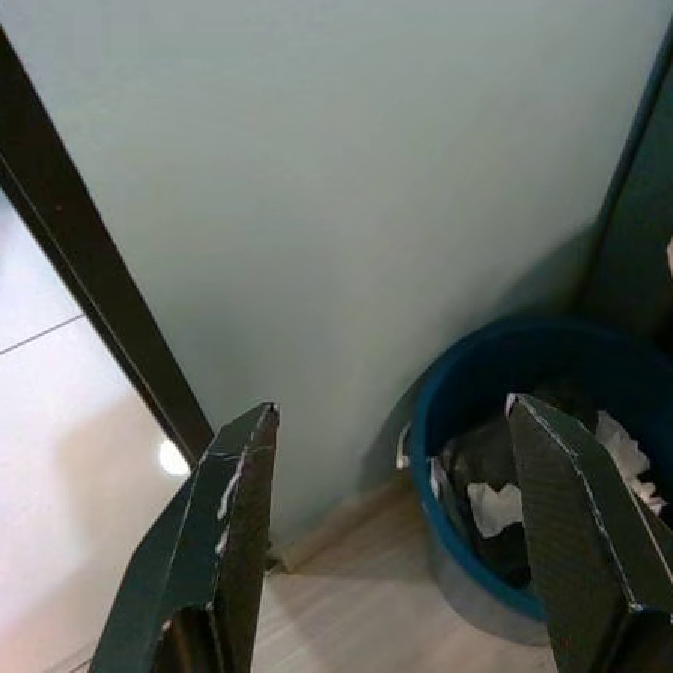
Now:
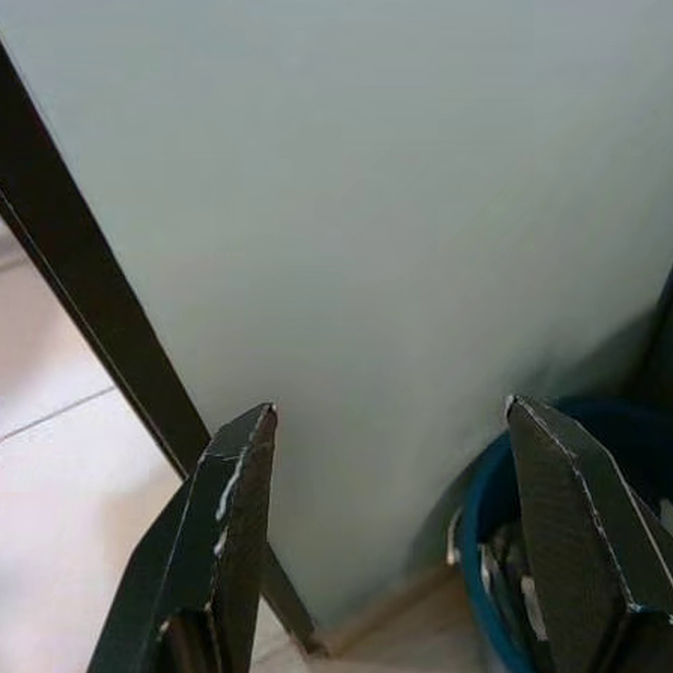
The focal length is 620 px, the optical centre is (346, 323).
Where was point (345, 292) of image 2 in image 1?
[288, 186]
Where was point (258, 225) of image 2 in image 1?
[196, 103]
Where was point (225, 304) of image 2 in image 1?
[165, 190]
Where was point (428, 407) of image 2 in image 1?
[375, 315]
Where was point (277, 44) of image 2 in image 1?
out of view
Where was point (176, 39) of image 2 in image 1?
out of view
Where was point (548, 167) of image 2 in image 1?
[489, 62]
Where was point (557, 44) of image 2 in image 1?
out of view
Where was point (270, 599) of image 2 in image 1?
hidden
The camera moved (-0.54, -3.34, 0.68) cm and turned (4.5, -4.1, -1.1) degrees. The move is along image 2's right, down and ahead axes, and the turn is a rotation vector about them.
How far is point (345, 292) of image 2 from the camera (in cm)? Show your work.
Same point in image 1: (288, 186)
Lens distortion: small
Without the rotation = (288, 186) rotated by (-4.5, 4.1, 1.1) degrees = (335, 236)
Parallax in y = 236 - 292 = -56 px
Pixels from centre = 236 - 323 = -87 px
Depth = (focal length * move down - pixels from centre * move ahead) / parallax = (620 * (-3.34) - (-87) * 0.68) / (-56) = (-2070.8 - (-59.16)) / (-56) = -2011.64 / (-56) = 35.9 cm
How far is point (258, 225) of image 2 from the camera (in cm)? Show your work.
Same point in image 1: (196, 103)
Lens distortion: small
Without the rotation = (196, 103) rotated by (-4.5, 4.1, 1.1) degrees = (249, 157)
Parallax in y = 157 - 225 = -68 px
Pixels from centre = 157 - 323 = -166 px
Depth = (focal length * move down - pixels from centre * move ahead) / parallax = (620 * (-3.34) - (-166) * 0.68) / (-68) = (-2070.8 - (-112.88)) / (-68) = -1957.92 / (-68) = 28.8 cm
